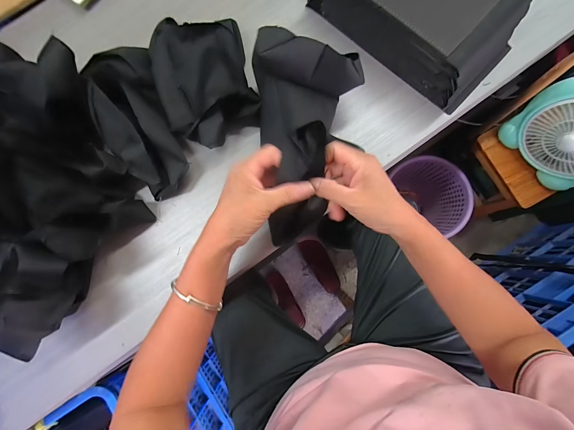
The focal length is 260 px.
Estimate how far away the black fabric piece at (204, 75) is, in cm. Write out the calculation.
Edges: (211, 22), (211, 148)
Actual size ~ 19.3 cm
Apparent size = 148 - 22 = 126 px
Depth = focal length * actual size / apparent size = 260 * 19.3 / 126 = 39.8 cm
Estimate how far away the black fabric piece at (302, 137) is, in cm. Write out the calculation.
Edges: (266, 26), (288, 243)
Actual size ~ 27.7 cm
Apparent size = sqrt((288 - 266)**2 + (243 - 26)**2) = 218 px
Depth = focal length * actual size / apparent size = 260 * 27.7 / 218 = 33.0 cm
